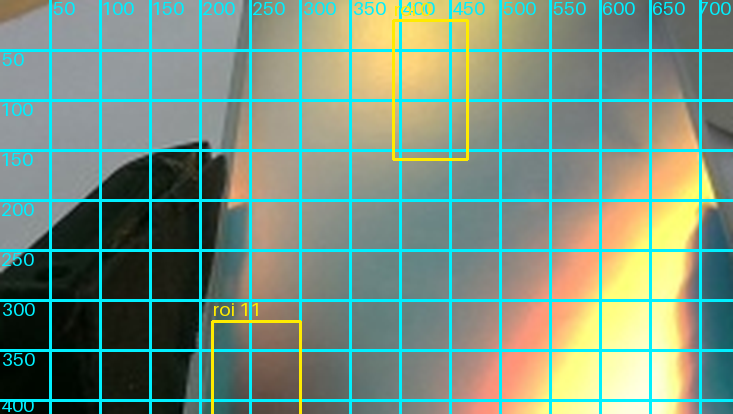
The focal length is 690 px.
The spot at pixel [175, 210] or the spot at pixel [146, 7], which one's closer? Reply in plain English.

The spot at pixel [175, 210] is nearer.

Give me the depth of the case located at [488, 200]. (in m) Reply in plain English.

That's 0.087 m.

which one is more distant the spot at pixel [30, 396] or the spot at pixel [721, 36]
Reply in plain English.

The spot at pixel [721, 36] is more distant.

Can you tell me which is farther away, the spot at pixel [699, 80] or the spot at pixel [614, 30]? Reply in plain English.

The spot at pixel [699, 80].

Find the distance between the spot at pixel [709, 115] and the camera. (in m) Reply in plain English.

Roughly 0.322 m.

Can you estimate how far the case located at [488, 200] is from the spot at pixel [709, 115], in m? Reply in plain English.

~0.283 m

